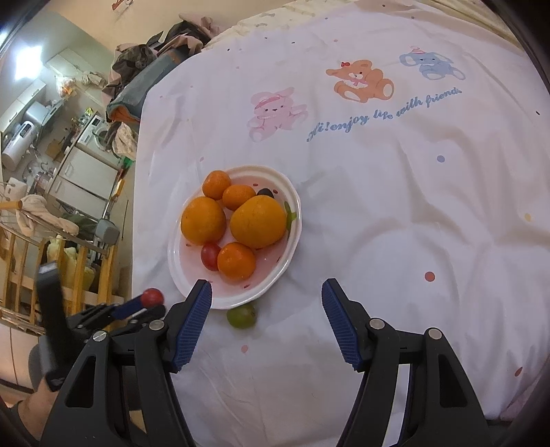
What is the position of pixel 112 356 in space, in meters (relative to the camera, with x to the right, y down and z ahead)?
(-0.061, 0.051, 0.056)

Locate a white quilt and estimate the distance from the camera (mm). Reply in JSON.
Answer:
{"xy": [395, 224], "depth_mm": 183}

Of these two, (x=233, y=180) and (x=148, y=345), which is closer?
(x=148, y=345)

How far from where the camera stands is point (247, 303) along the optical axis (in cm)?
21.8

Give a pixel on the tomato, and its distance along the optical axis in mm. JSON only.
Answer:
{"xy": [152, 296], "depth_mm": 221}

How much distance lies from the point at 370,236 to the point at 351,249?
24 millimetres

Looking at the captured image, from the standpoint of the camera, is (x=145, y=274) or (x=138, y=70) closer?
(x=145, y=274)

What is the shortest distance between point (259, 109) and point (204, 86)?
281mm

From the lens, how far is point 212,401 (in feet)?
0.599

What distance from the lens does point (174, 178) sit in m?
0.377

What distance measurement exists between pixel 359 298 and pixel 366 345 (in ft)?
0.386

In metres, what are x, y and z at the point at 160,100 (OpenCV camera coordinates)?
(-0.293, -0.356, 0.453)

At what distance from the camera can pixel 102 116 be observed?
6.290 feet

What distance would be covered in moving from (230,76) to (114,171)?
254.1cm

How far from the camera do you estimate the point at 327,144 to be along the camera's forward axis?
25.1 cm

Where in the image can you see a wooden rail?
[19, 274]

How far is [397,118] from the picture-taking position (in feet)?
0.697

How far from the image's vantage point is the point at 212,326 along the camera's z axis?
23.2cm

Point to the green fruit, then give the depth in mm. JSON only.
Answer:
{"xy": [241, 316], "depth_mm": 208}

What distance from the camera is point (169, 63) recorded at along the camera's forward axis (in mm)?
584

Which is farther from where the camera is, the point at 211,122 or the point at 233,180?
the point at 211,122

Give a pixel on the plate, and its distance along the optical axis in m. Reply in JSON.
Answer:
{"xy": [295, 206], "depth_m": 0.230}
